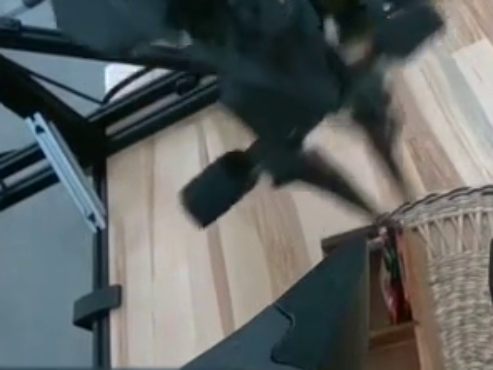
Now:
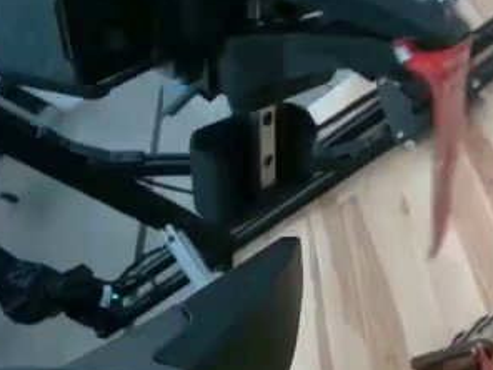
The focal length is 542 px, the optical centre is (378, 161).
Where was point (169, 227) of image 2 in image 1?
[37, 116]
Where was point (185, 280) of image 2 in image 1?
[49, 182]
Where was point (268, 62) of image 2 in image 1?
moved
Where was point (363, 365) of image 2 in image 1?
[258, 259]
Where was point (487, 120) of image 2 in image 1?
hidden
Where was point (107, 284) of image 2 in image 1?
out of view
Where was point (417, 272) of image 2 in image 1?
hidden
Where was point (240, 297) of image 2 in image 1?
on the gripper
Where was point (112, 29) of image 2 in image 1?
moved
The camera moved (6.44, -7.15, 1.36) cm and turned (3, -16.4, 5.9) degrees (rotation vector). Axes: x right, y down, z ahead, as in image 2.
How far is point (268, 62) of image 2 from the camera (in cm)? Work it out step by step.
Same point in image 1: it moved, so can't triangulate
Depth by eye ~ 19.2 cm
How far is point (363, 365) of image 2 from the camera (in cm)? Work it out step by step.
Same point in image 1: (258, 259)
Lens distortion: small
Corrected for the turn = (258, 259) rotated by (-3, 16.4, -5.9) degrees = (426, 290)
Shift in y = 290 - 365 = -75 px
Pixels from centre = 290 - 161 = 129 px
Depth = (focal length * move down - pixels from centre * move ahead) / shift = (542 * (-7.15) - 129 * 1.36) / (-75) = (-3875.3 - 175.44) / (-75) = -4050.74 / (-75) = 54.0 cm
